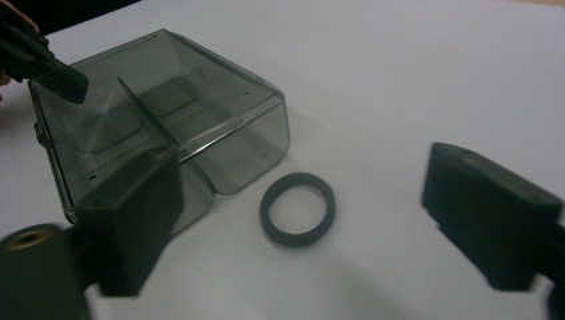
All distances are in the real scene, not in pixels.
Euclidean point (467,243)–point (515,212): 0.8 inches.
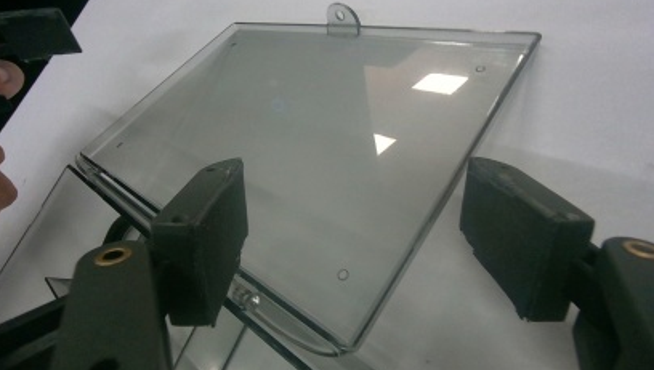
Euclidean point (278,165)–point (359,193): 1.9 inches.
